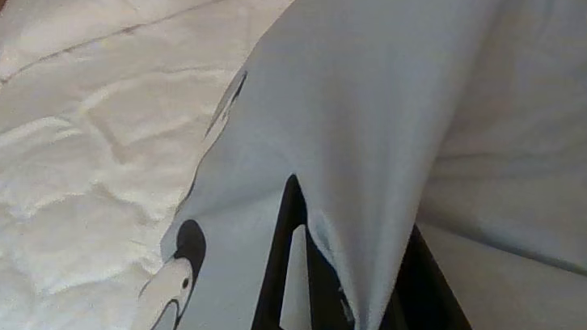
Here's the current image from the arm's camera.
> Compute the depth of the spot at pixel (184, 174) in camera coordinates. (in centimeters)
80.4 centimeters.
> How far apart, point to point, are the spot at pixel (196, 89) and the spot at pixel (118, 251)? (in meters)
0.325 meters.
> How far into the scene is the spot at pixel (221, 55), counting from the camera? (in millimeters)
966 millimeters.
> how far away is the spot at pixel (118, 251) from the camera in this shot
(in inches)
29.8 inches.
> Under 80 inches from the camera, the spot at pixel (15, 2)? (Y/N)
Y.
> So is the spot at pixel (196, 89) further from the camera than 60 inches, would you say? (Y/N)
N.
